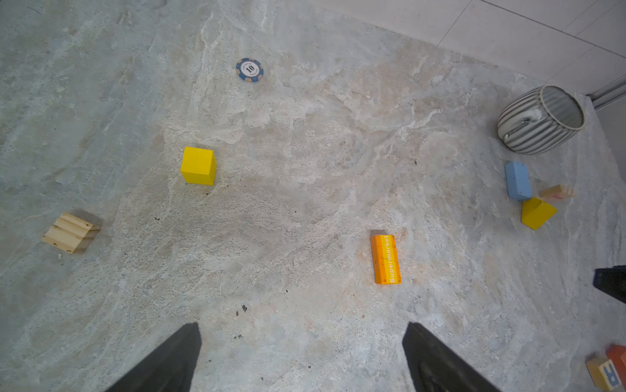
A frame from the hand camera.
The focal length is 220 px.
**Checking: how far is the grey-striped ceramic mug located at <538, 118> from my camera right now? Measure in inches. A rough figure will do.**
14 inches

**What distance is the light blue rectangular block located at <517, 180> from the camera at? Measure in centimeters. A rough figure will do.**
37 centimeters

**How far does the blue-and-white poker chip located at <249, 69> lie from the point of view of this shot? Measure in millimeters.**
330 millimeters

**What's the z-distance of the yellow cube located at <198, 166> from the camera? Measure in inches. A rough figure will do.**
10 inches

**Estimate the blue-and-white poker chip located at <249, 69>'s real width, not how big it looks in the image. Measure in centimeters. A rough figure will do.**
4 centimeters

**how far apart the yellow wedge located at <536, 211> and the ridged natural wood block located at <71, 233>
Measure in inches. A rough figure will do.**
25 inches

